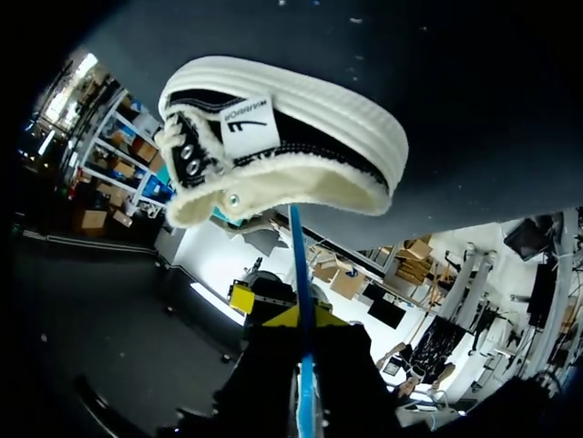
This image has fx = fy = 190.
- closer one (the spot at pixel (321, 237), the spot at pixel (157, 341)): spot at pixel (321, 237)
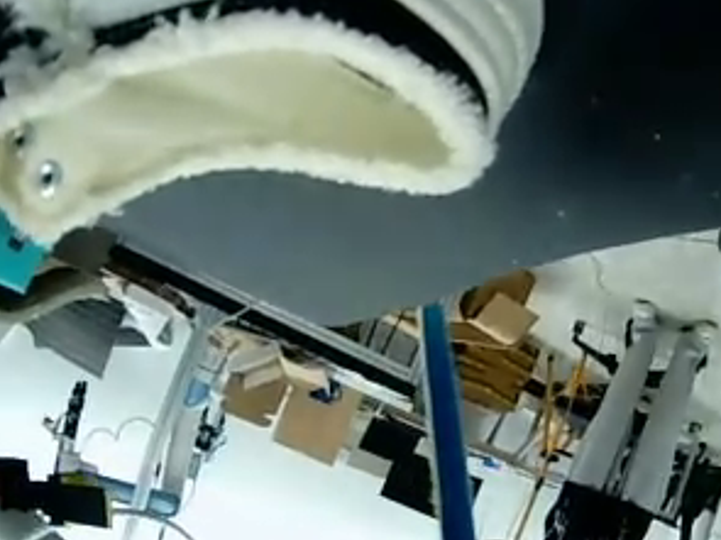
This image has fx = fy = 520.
- closer one (the spot at pixel (133, 179), the spot at pixel (421, 519)): spot at pixel (133, 179)
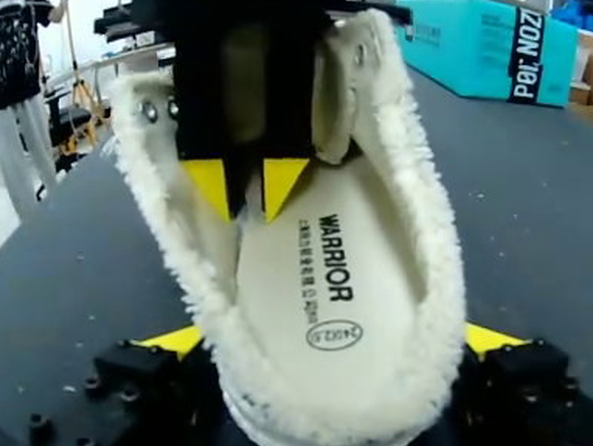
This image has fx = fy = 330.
- closer one (the spot at pixel (357, 443), the spot at pixel (196, 174)): spot at pixel (357, 443)
